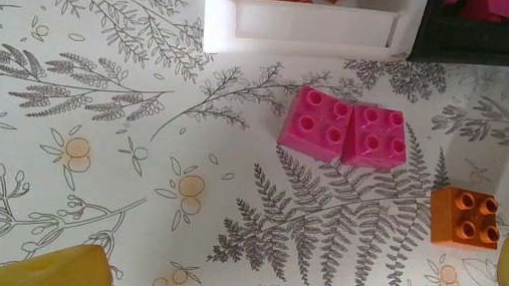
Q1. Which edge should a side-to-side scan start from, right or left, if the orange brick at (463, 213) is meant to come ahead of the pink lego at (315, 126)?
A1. right

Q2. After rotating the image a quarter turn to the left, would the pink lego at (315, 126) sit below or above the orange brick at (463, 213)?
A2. below

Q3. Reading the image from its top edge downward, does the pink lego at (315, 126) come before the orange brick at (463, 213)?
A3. yes

